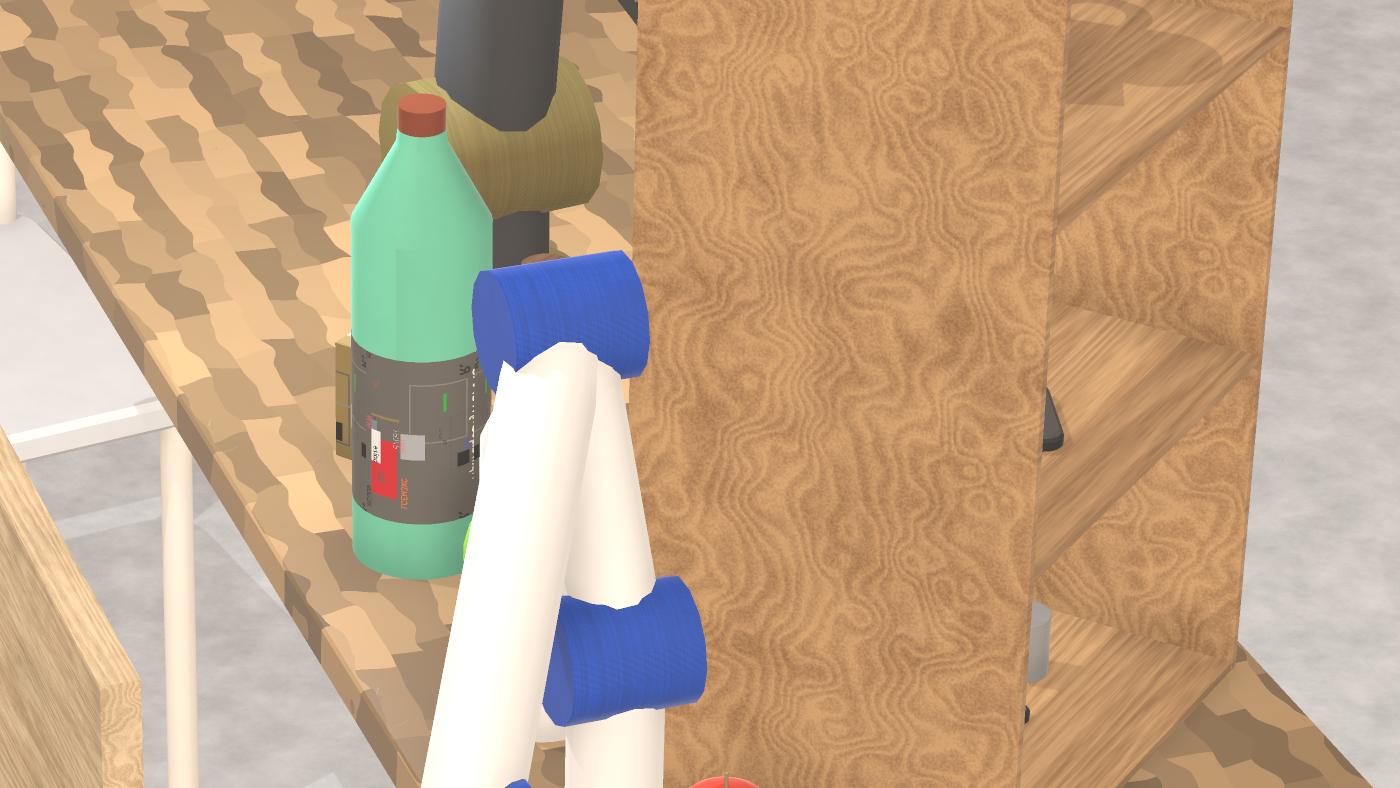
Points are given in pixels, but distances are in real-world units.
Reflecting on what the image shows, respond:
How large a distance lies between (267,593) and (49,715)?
2.54m

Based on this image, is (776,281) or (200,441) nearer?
(776,281)

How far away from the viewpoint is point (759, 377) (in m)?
2.88

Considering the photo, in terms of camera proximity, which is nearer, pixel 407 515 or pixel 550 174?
pixel 407 515

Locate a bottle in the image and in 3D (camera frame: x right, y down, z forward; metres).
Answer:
(416,352), at (-0.175, -0.026, 3.187)

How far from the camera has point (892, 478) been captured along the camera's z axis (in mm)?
2858

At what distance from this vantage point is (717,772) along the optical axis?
3.01 m

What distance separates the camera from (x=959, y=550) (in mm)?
2855

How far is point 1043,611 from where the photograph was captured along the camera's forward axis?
3155 mm

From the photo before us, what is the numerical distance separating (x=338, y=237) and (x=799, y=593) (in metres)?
0.86

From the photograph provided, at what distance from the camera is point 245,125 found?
386.0cm

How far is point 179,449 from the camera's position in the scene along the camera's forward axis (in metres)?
4.48

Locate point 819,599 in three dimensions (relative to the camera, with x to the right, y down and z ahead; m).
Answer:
(0.068, 0.116, 2.918)

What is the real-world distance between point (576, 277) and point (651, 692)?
22.8 cm

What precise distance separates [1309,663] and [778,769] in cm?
210.0

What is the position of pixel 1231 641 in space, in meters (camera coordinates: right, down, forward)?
(0.328, 0.153, 3.181)

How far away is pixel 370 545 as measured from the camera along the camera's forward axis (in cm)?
326.5

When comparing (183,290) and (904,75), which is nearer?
(904,75)
